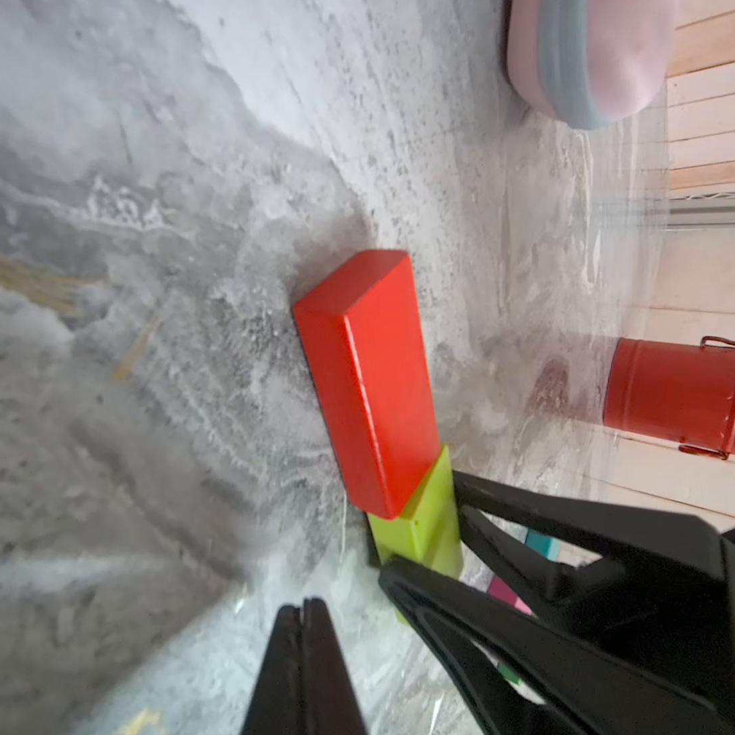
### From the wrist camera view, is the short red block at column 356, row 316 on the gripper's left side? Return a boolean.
false

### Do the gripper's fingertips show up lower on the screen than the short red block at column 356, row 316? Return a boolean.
true

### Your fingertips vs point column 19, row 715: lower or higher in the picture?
higher

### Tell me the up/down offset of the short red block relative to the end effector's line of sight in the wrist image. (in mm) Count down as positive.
-55

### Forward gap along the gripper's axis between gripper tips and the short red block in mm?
23

